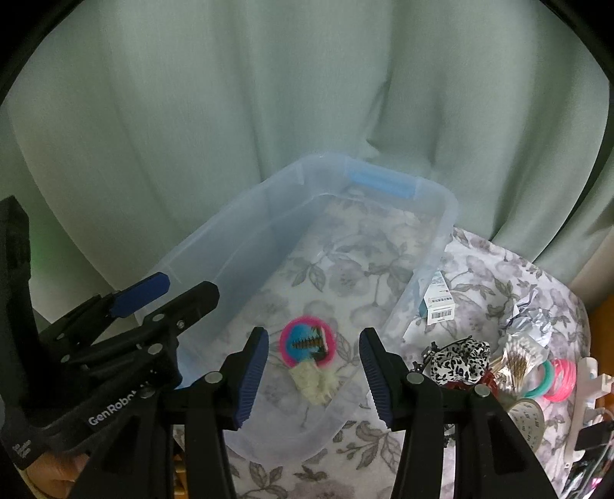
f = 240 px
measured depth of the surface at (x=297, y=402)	10.0 inches.
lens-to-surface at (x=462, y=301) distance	12.3 inches.
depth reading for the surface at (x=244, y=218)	10.3 inches.
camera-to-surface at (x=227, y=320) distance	13.1 inches.
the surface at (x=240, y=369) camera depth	3.2 inches.
